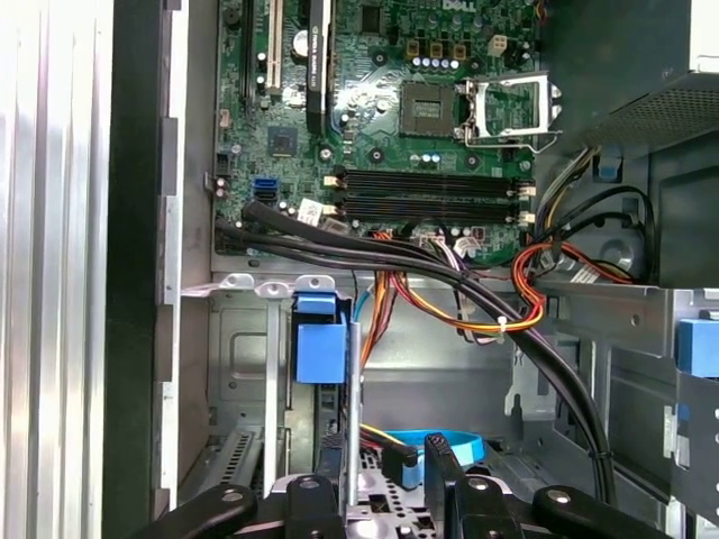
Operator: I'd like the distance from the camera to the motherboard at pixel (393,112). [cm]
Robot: The depth is 34.0 centimetres.
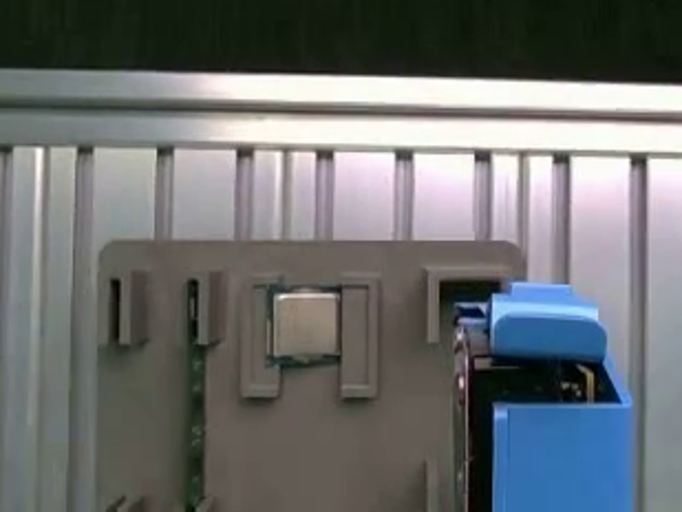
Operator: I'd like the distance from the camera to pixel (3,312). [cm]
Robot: The depth is 45.4 centimetres.
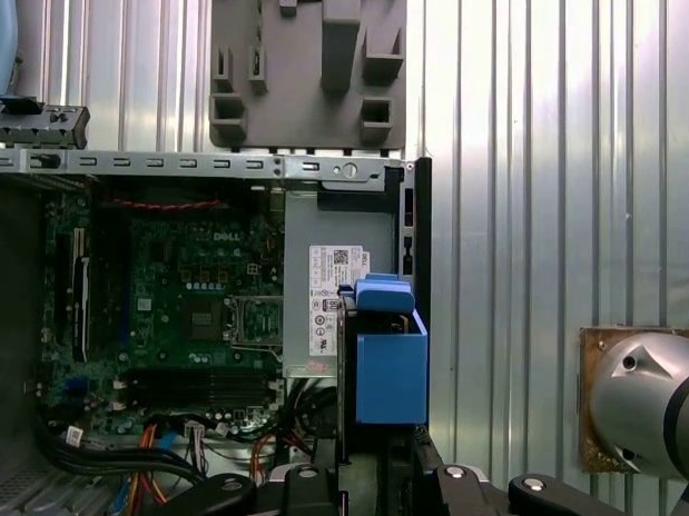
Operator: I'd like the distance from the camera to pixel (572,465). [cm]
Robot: The depth is 47.3 centimetres.
